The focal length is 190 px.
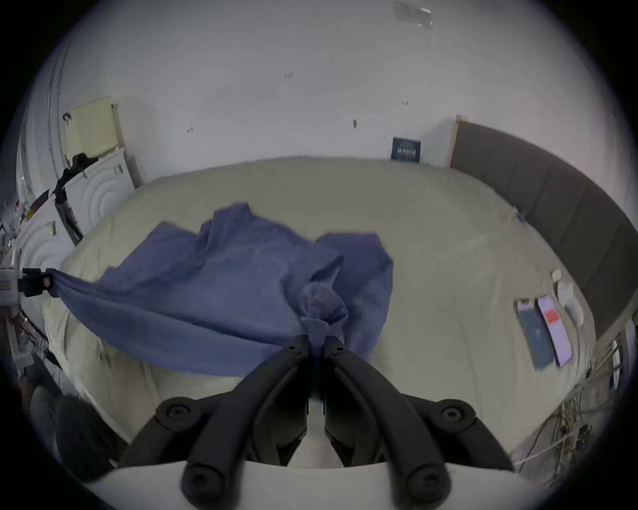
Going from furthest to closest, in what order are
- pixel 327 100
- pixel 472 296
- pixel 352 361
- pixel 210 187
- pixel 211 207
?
1. pixel 327 100
2. pixel 210 187
3. pixel 211 207
4. pixel 472 296
5. pixel 352 361

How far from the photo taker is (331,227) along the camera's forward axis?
14.82 inches

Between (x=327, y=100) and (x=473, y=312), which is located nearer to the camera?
(x=473, y=312)

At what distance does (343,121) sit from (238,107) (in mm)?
591

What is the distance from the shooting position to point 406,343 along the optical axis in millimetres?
200

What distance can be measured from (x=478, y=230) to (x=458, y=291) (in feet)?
0.776

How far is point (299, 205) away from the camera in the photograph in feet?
1.480

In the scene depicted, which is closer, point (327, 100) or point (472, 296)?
point (472, 296)

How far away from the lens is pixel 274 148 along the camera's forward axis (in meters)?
0.948

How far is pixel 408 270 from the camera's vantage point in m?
0.285

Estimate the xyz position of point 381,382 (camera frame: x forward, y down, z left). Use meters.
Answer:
(0.062, 0.051, -0.025)

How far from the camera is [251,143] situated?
92.1 centimetres

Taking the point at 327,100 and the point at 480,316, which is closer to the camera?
the point at 480,316

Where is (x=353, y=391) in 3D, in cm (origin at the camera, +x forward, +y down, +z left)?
(5.9, 5.2, -1.3)

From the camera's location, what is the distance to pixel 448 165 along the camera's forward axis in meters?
0.881

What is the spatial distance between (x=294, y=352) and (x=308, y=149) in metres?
1.080

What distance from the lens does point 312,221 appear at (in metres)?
0.394

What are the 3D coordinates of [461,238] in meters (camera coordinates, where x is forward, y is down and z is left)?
(0.339, -0.036, -0.313)

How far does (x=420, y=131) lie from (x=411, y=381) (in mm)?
1183

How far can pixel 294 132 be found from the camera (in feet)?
2.924

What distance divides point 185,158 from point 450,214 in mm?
1442

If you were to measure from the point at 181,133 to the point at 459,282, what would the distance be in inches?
58.96

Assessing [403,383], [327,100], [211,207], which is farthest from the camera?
[327,100]
